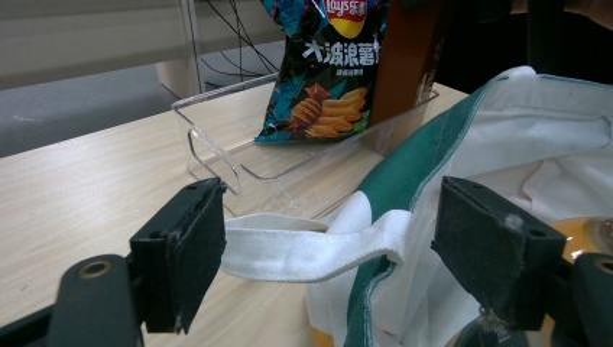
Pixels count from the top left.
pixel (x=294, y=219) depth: 26.4 centimeters
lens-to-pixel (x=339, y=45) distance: 30.9 centimeters
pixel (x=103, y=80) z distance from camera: 201.7 centimeters
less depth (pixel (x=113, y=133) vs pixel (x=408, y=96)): pixel (x=408, y=96)
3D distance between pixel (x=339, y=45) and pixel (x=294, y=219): 17.6 centimeters
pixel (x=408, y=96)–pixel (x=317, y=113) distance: 9.9 centimeters
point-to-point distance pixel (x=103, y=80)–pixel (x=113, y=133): 202.3 centimeters
